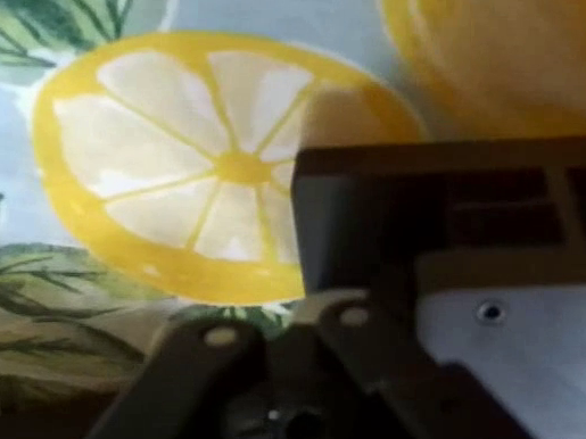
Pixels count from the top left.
> Is the spot at pixel (224,40) in excess of 10 in from the lens?
No.
> Estimate how far from the lens the spot at pixel (231,29) is.
By my estimate, the spot at pixel (231,29) is 5.9 in from the camera.
> What depth does the camera see the spot at pixel (6,139) at?
The spot at pixel (6,139) has a depth from the camera of 6.8 in.
> What's the distance from my viewpoint to the spot at pixel (521,110)?
Looking through the camera, the spot at pixel (521,110) is about 6.3 in away.
> From the camera, how far is the spot at pixel (551,68)?
The spot at pixel (551,68) sits 6.0 in from the camera.
> the spot at pixel (213,90) further than 4 in from cam
Yes.
